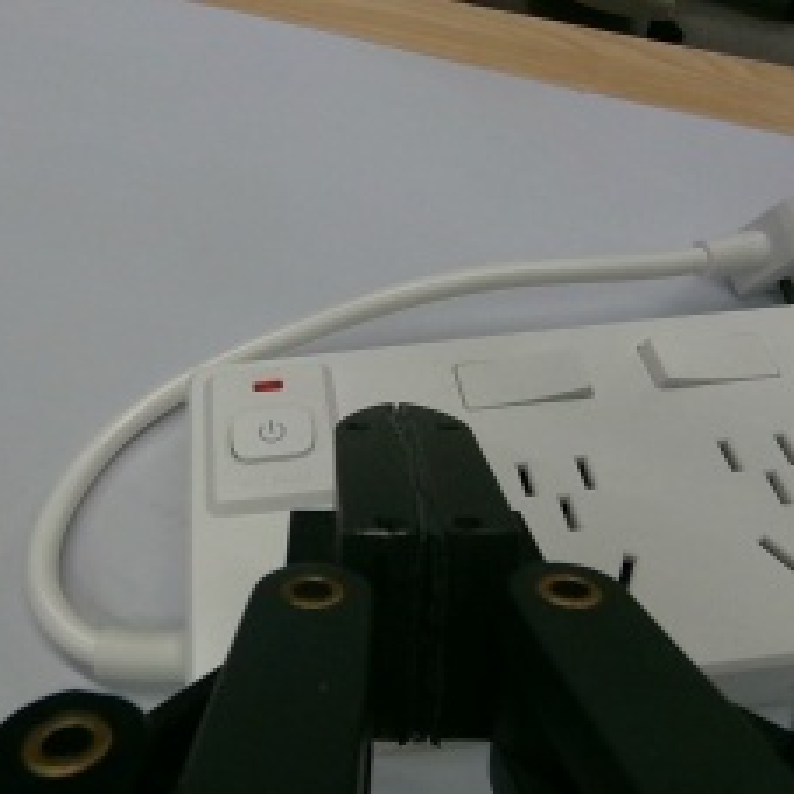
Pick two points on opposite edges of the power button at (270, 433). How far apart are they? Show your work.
True size ≈ 1.7 cm
Endpoints: (232, 433), (313, 433)
Size in pixels = 313 - 232 = 81 px
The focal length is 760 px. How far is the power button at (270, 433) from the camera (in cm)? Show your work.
Depth = focal length · true size / size in pixels = 760 · 1.7 / 81 = 16.0 cm
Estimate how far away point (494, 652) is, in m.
0.077
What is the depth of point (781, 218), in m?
0.198
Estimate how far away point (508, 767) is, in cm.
7.4
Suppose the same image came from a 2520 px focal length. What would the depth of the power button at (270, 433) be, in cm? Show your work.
Depth = focal length · true size / size in pixels = 2520 · 1.7 / 81 = 52.9 cm
